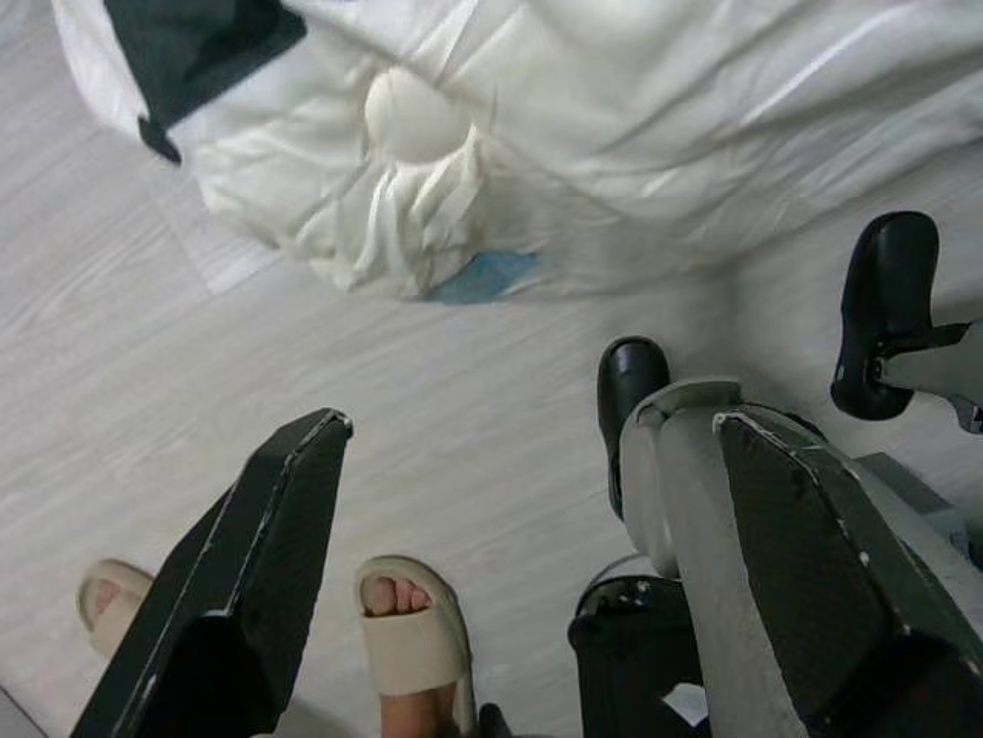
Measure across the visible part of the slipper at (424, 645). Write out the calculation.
True size ~ 11.3 cm
Edges: (369, 657), (466, 637)
Size in pixels = sqrt((466 - 369)**2 + (657 - 637)**2) = 99 px
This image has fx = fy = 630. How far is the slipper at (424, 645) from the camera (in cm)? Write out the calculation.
Depth = focal length * true size / size in pixels = 630 * 11.3 / 99 = 71.9 cm
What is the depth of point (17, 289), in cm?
69.7
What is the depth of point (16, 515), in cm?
73.7
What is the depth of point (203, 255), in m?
0.668
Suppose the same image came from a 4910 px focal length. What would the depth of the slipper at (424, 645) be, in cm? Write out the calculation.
Depth = focal length * true size / size in pixels = 4910 * 11.3 / 99 = 560.4 cm
